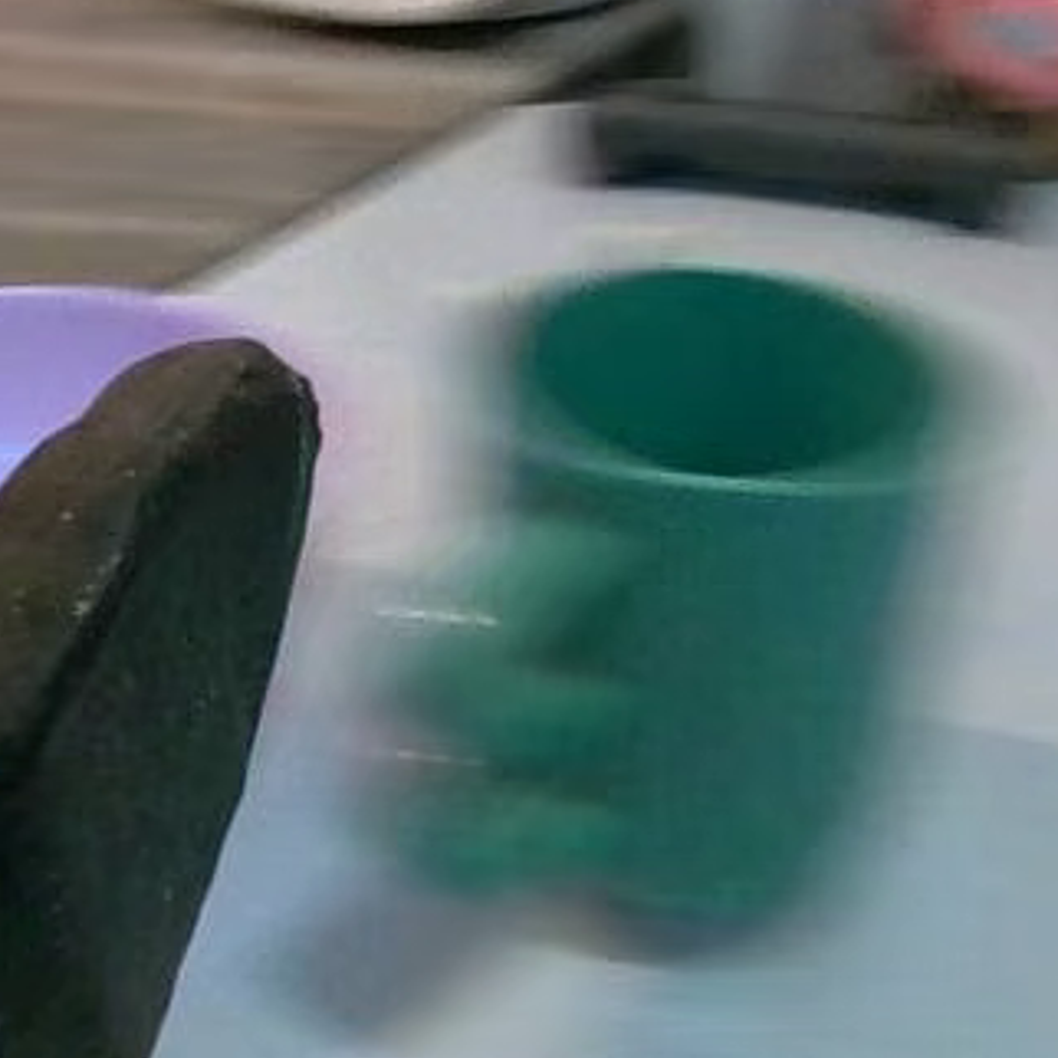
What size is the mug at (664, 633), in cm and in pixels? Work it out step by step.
Physical span ≈ 11.1 cm
Edge pixels: (590, 898), (766, 278)
Span in the image = √((766 - 590)² + (898 - 278)²) = 644 px
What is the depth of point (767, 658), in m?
0.192
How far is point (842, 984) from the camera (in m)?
0.215
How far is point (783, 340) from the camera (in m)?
0.244
